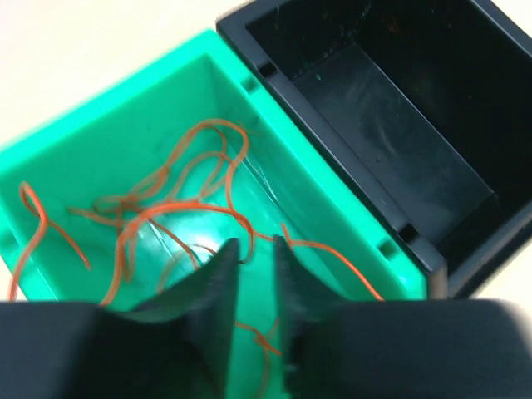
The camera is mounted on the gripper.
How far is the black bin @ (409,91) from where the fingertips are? about 15.9 cm
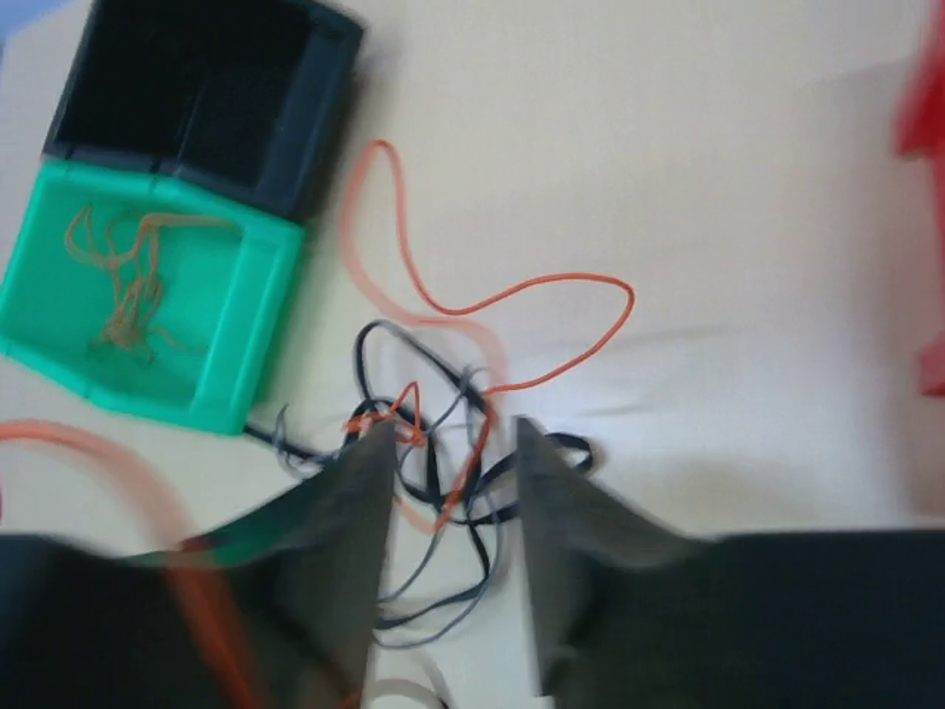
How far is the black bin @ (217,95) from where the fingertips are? about 37.5 cm
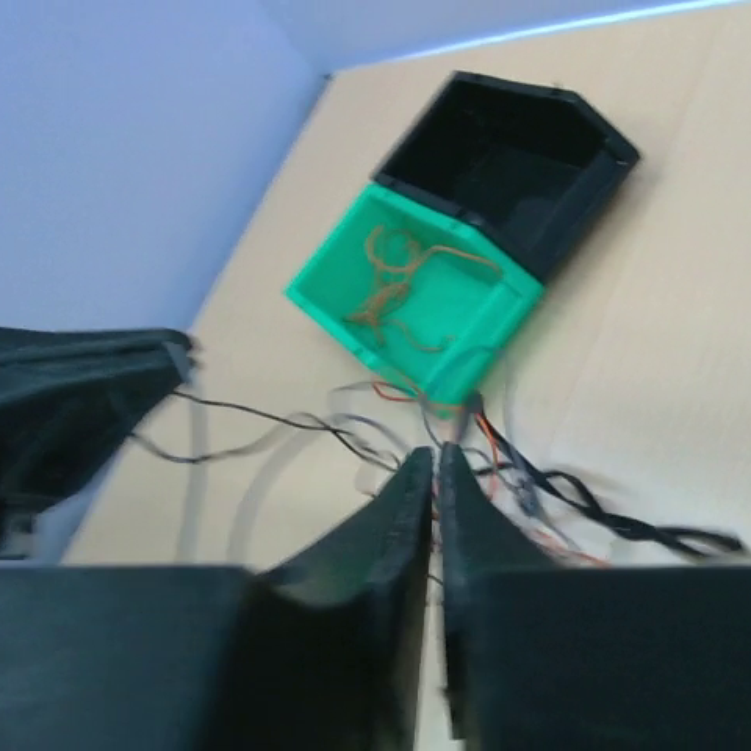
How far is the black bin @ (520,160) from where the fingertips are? about 44.8 cm
